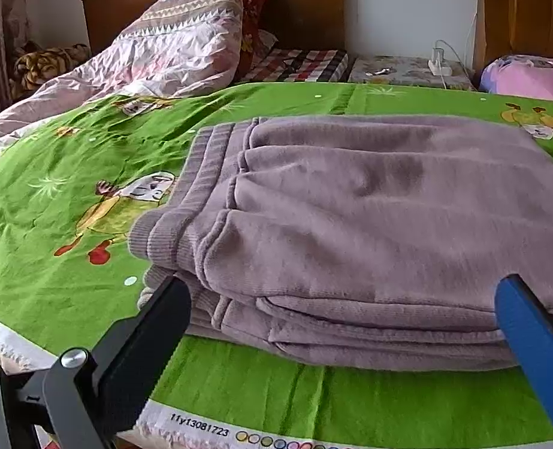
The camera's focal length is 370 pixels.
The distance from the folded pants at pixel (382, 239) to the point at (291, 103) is fifteen inches.
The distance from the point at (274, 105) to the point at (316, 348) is sixteen inches.
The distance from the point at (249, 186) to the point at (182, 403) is five inches.
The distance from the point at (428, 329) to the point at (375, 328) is one inch.
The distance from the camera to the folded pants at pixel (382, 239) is seven inches.
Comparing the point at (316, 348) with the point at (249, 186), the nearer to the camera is the point at (316, 348).
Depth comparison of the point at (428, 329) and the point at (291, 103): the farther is the point at (291, 103).
